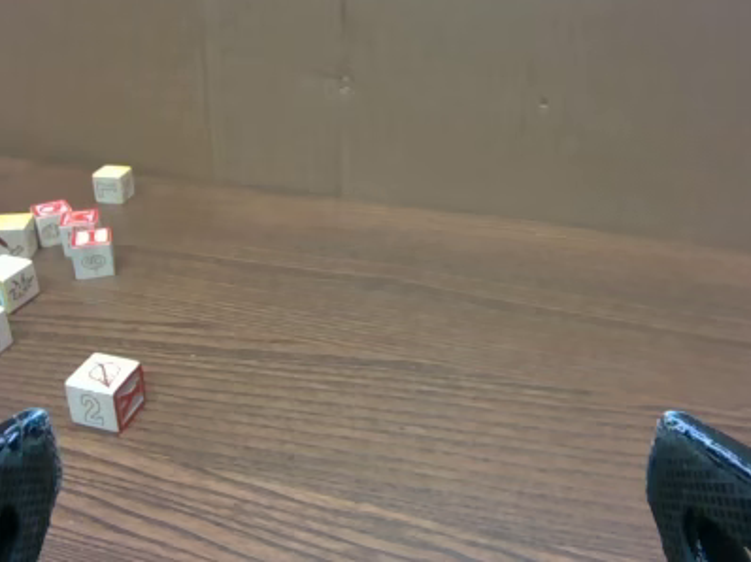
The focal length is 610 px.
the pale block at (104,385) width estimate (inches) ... 1.6
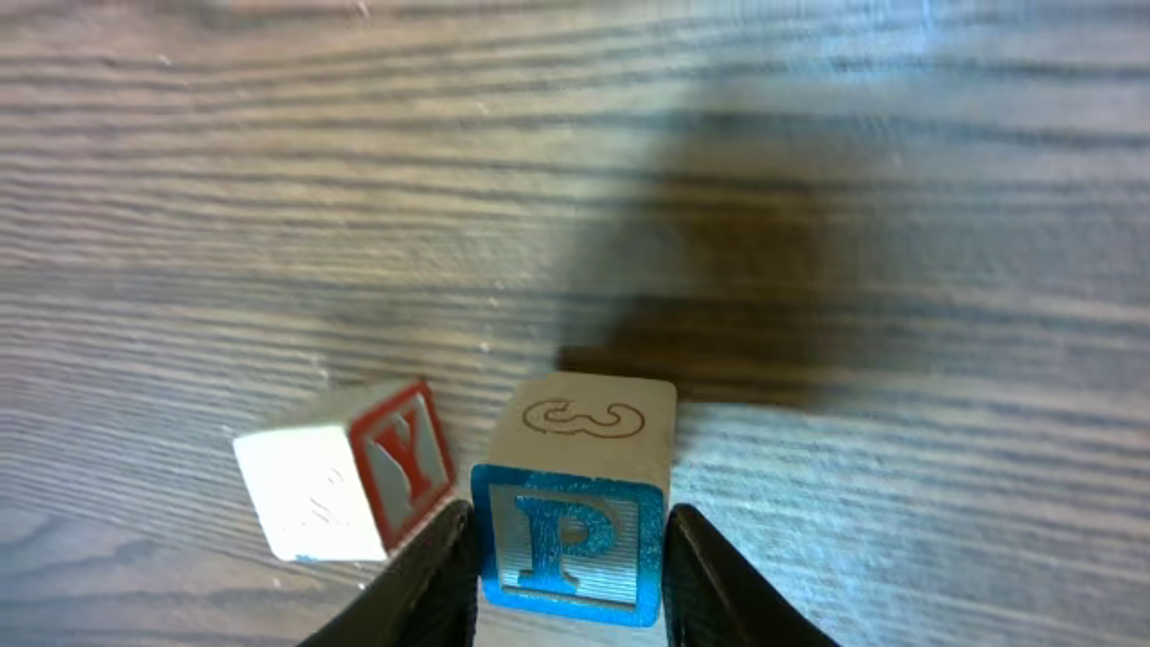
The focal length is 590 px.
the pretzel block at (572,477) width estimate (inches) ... 1.2
